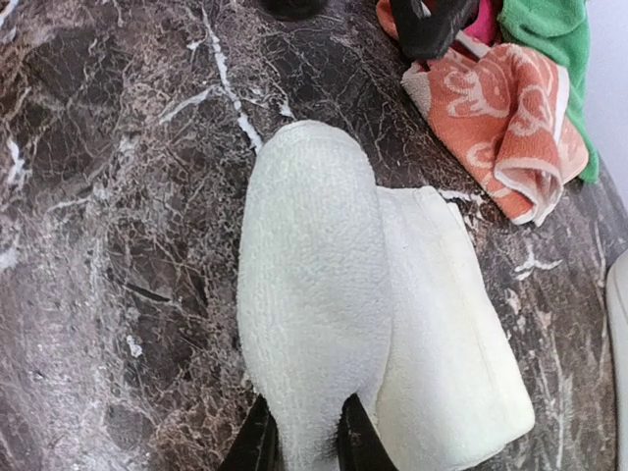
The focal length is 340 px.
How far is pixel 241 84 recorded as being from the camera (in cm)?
16.6

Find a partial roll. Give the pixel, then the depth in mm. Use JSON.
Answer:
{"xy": [309, 285], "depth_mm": 84}

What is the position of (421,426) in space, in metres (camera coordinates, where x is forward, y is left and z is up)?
(0.101, -0.041, -0.067)

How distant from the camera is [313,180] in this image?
0.088 meters

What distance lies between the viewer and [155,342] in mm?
106

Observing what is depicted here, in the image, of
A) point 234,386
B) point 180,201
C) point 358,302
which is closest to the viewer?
point 358,302

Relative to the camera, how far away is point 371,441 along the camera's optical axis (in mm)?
66

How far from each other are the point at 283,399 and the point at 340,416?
0.050 ft

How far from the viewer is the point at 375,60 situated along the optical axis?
218 mm

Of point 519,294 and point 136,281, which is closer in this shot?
point 136,281

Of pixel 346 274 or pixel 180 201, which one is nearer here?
pixel 346 274

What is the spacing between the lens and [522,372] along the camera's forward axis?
15.2 cm

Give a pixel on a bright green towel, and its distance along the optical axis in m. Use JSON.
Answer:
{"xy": [549, 40], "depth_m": 0.214}

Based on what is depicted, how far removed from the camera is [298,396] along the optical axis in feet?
0.244

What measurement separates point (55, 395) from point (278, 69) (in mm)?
193

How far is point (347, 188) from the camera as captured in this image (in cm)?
8.9

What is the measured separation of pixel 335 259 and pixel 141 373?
0.077m

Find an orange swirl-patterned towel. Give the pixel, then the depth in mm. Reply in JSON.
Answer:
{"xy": [500, 109], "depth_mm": 180}

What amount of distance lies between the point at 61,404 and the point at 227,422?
60 mm

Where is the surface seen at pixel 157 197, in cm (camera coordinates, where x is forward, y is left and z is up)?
(12.7, 6.0, 1.6)
